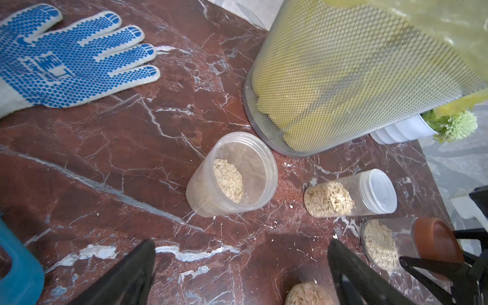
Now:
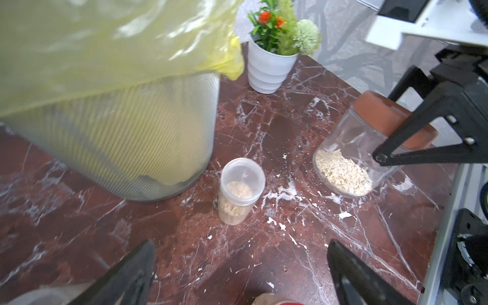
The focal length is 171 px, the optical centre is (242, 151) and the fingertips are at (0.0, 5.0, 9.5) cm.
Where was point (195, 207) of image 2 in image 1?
[290, 175]
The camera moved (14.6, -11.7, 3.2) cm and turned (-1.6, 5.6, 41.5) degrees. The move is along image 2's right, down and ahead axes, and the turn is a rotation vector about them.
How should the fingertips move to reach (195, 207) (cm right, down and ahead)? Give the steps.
Match in image 1: (290, 175)
Lens distortion: small
Without the rotation = (290, 175) rotated by (1.6, -5.6, -41.5) degrees = (276, 139)
Shift in x = 276 - 195 = 81 px
Pixels from centre = 276 - 242 = 34 px
Depth = (focal length × move right - pixels from centre × move ahead) / shift = (171 × 14.6 - 34 × 3.2) / 81 = (2496.6 - 108.8) / 81 = 2387.8 / 81 = 29.5 cm
Right of the camera ≈ -8.3 cm
Down from the camera ≈ 9.1 cm
From the fingertips = (right, down, depth) - fingertips = (-8.3, 9.1, 29.5) - (0.0, 5.0, 9.5) = (-8.3, 4.1, 20.0) cm
Would closing now pinch that exact spot? no
